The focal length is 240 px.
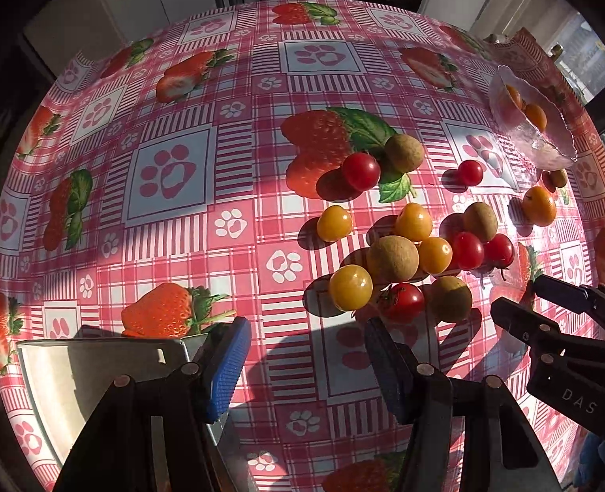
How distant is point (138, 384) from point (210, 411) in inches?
1.22

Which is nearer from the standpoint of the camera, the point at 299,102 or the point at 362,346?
the point at 362,346

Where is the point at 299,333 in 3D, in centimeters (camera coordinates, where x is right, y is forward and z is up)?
(-0.2, 12.8, -4.8)

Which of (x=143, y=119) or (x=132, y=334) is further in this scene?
(x=143, y=119)

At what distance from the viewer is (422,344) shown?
12.6cm

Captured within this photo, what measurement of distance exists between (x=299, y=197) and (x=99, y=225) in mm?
158

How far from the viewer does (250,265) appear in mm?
136

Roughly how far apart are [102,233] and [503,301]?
286mm

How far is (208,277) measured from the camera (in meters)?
0.134

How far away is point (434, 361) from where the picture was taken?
0.123 meters

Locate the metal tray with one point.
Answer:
[99, 368]

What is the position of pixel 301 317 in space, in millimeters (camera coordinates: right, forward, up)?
(-1, 130, -39)

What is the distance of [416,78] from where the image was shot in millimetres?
179

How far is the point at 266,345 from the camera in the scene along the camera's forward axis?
12.6 centimetres

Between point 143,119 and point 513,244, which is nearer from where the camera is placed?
point 513,244

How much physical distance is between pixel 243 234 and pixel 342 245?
0.058m

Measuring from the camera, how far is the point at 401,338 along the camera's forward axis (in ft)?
0.417

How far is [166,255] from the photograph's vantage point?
137mm
